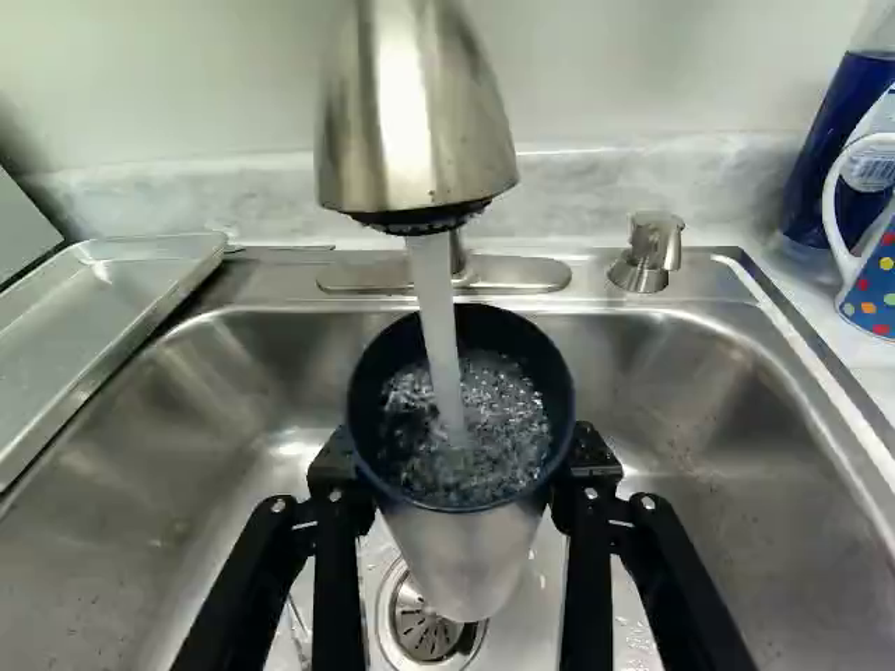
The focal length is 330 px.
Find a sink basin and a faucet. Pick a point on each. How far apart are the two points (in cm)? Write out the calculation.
Sink basin: pixel (722, 420), depth: about 28.5 cm
Faucet: pixel (645, 264), depth: about 30.0 cm
Offset across the image: about 15.0 cm
Depth offset = 30.0 - 28.5 = 1.5 cm
Total distance = sqrt(offset across the image^2 + depth offset^2) = sqrt(15.0^2 + 1.5^2) = 15.1 cm
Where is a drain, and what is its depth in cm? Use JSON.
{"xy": [417, 639], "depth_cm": 30.9}
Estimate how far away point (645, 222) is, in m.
0.278
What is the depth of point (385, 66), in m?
0.074
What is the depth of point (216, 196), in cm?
38.5
